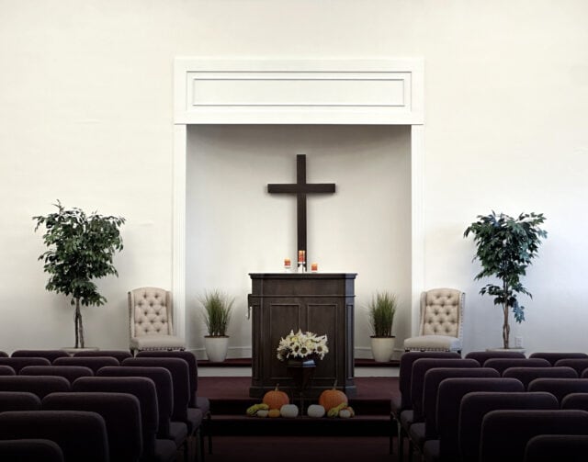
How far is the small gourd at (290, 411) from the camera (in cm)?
733.6
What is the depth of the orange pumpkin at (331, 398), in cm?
747.7
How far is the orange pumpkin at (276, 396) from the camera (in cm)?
744.1
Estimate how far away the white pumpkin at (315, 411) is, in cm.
737.1
